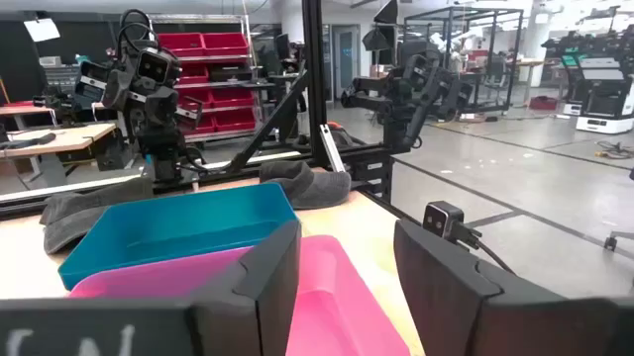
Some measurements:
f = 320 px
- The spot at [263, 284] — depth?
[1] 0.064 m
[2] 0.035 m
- 1
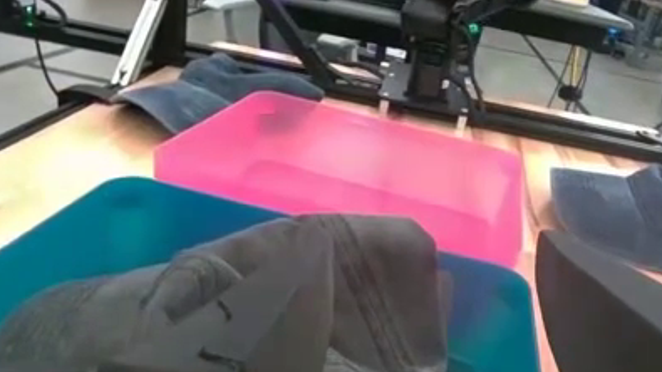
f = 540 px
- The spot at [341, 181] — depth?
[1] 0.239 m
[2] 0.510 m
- 2
